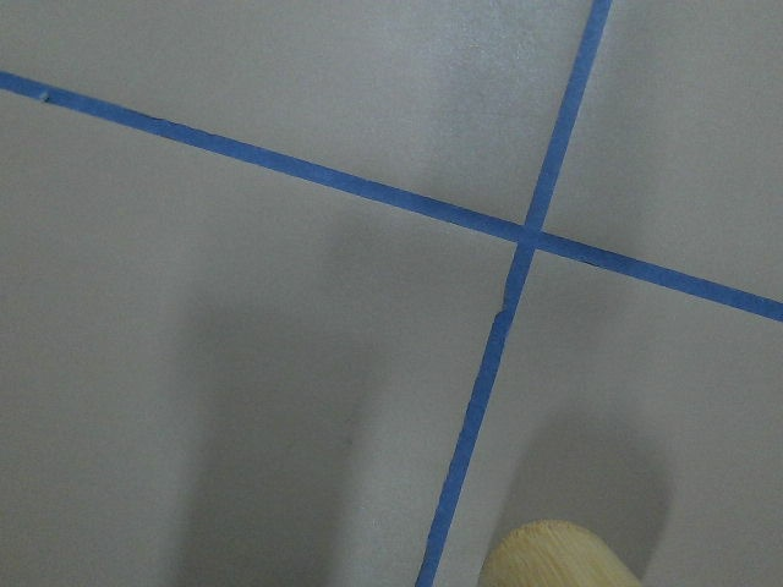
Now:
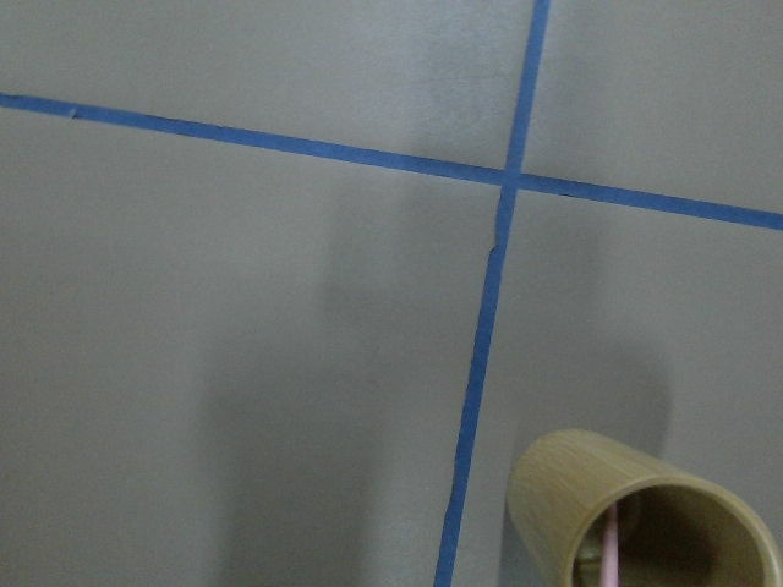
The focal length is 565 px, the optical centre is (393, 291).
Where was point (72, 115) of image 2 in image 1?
[43, 99]
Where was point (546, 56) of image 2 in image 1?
[588, 101]
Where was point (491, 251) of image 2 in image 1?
[496, 314]
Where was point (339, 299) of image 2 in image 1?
[322, 346]
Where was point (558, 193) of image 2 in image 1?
[580, 259]
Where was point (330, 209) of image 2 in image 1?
[324, 245]
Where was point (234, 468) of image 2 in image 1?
[185, 518]
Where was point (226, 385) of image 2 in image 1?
[187, 427]
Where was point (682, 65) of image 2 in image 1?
[738, 131]
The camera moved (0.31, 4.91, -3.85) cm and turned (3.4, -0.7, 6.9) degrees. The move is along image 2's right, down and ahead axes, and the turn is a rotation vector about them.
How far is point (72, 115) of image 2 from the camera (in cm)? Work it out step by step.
Same point in image 1: (43, 99)
Lens distortion: small
Corrected for the turn = (43, 99) rotated by (-3.4, 0.7, -6.9) degrees = (40, 179)
Shift in y = 179 - 115 = 64 px
Pixels from centre = 179 - 291 = -112 px
Depth = (focal length × move down - pixels from centre × move ahead) / shift = (565 × 4.91 - (-112) × (-3.85)) / 64 = (2774.15 - 431.2) / 64 = 2342.95 / 64 = 36.6 cm
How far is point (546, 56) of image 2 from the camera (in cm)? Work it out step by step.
Same point in image 1: (588, 101)
Lens distortion: small
Corrected for the turn = (588, 101) rotated by (-3.4, 0.7, -6.9) degrees = (570, 115)
Shift in y = 115 - 56 = 59 px
Pixels from centre = 115 - 291 = -176 px
Depth = (focal length × move down - pixels from centre × move ahead) / shift = (565 × 4.91 - (-176) × (-3.85)) / 59 = (2774.15 - 677.6) / 59 = 2096.55 / 59 = 35.5 cm
